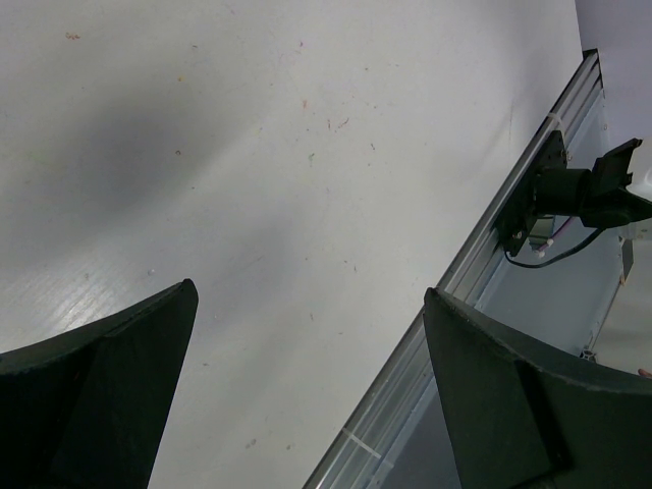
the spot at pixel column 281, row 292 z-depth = 30.7 cm.
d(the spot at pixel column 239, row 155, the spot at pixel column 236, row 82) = 4.7 cm.
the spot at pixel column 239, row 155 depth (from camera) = 26.8 cm.
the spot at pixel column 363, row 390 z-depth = 38.7 cm.
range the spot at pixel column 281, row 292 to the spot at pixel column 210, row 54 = 17.1 cm.
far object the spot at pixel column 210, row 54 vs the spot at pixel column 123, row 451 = The spot at pixel column 210, row 54.
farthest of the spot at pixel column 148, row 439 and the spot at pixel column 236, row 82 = The spot at pixel column 236, row 82.
